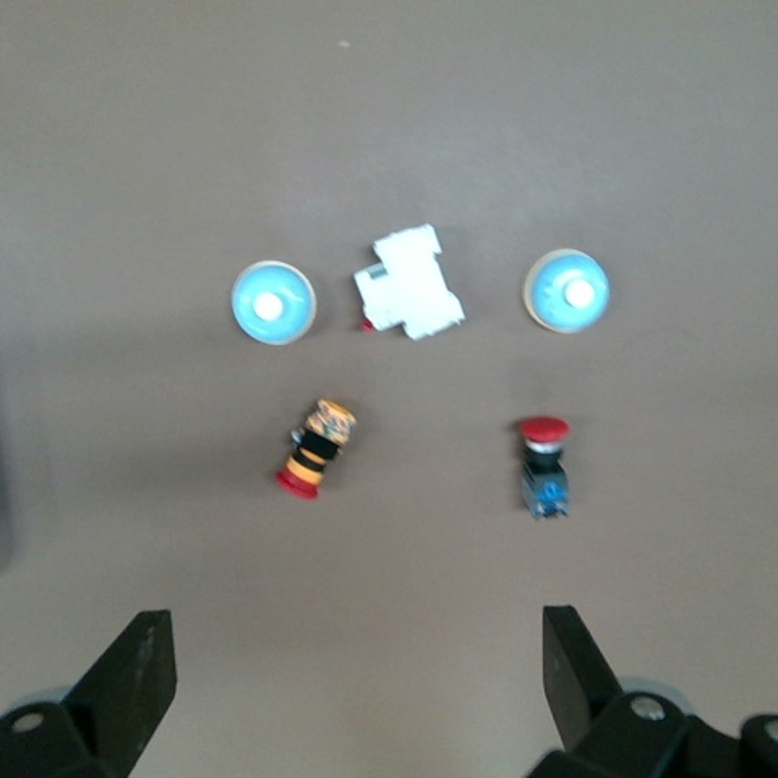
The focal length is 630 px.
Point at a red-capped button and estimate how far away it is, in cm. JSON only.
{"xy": [542, 428], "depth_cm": 50.8}
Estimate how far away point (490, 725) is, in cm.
59.6
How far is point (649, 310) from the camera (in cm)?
51.6
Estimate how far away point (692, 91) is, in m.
0.48
